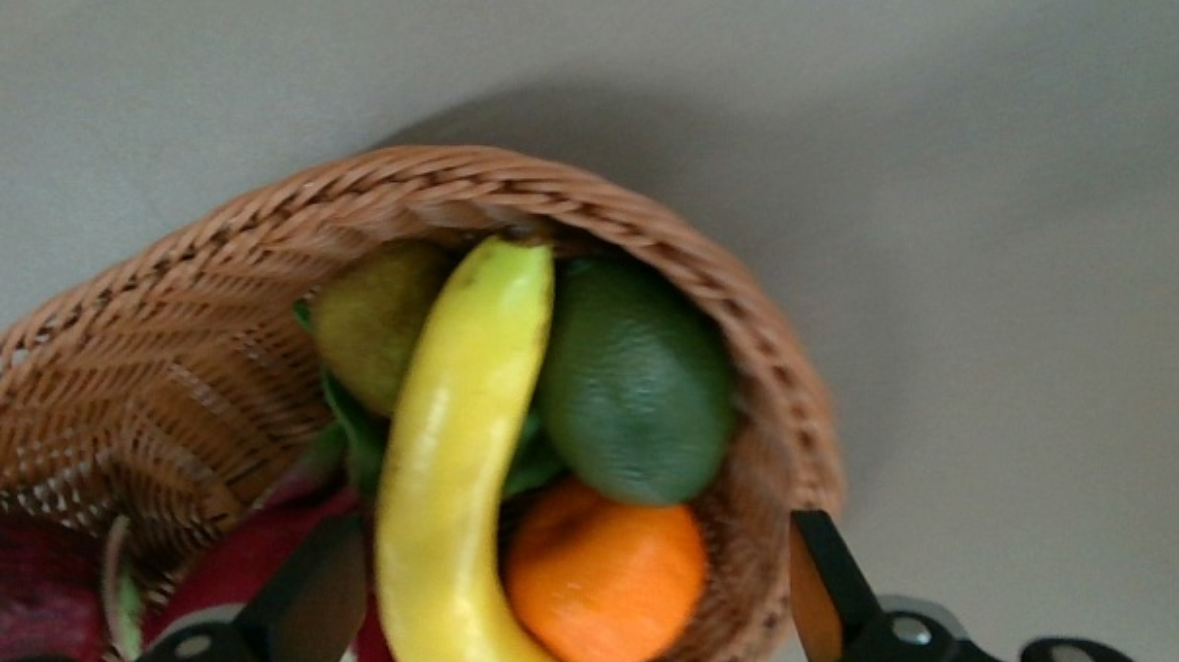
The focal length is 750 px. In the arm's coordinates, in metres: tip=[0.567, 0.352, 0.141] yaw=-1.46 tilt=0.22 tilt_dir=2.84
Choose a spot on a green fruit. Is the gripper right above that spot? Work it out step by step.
Green fruit: pixel (636, 377)
Where the gripper would land: (607, 385)
Offset right in the picture ≈ 0.008 m
Offset up in the picture ≈ 0.002 m
Picture right, in the arm's axes = (cos(yaw), sin(yaw)) = (cos(-1.46), sin(-1.46)) = (0.111, -0.994)
Picture up, in the arm's axes = (-sin(yaw), cos(yaw)) = (0.994, 0.111)
Move = offset right · picture right + offset up · picture up = 0.008 · (0.111, -0.994) + 0.002 · (0.994, 0.111) = (0.003, -0.008) m
New position = tip + move = (0.567, 0.352) + (0.003, -0.008) = (0.570, 0.344) m
Length of the move = √(0.003² + (-0.008)²) = 0.009 m
Lined up (within 0.02 m)? 0.009 < 0.02, so yes
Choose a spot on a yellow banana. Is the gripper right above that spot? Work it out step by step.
Yellow banana: pixel (469, 661)
Where the gripper would land: (607, 385)
Offset right in the picture ≈ -0.043 m
Offset up in the picture ≈ -0.084 m
Picture right, in the arm's axes = (cos(yaw), sin(yaw)) = (cos(-1.46), sin(-1.46)) = (0.111, -0.994)
Picture up, in the arm's axes = (-sin(yaw), cos(yaw)) = (0.994, 0.111)
Move = offset right · picture right + offset up · picture up = -0.043 · (0.111, -0.994) + (-0.084) · (0.994, 0.111) = (-0.088, 0.033) m
New position = tip + move = (0.567, 0.352) + (-0.088, 0.033) = (0.479, 0.385) m
Length of the move = √((-0.088)² + 0.033²) = 0.094 m
Lined up (within 0.02 m)? 0.094 ≥ 0.02, so no
